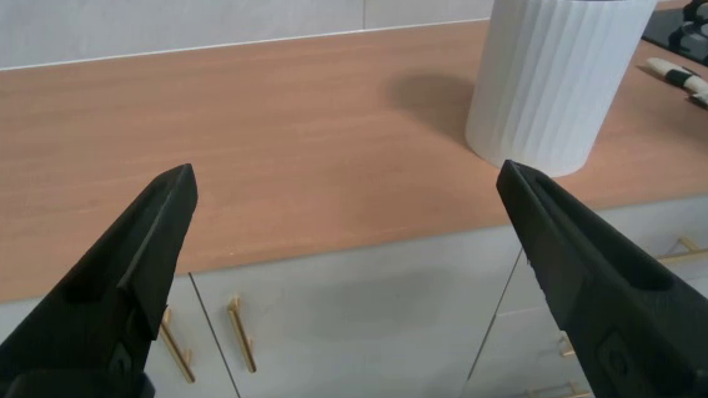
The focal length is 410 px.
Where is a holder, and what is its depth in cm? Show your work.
Pixel: (558, 71)
Edges: (484, 50), (619, 81)
Size in pixels = sqrt((619 - 484)^2 + (81 - 50)^2) = 139 px
True size: about 13.7 cm
Depth = focal length * true size / size in pixels = 410 * 13.7 / 139 = 40.4 cm
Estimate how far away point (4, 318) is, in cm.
37.6
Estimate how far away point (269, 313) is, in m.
0.471
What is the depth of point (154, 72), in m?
0.744
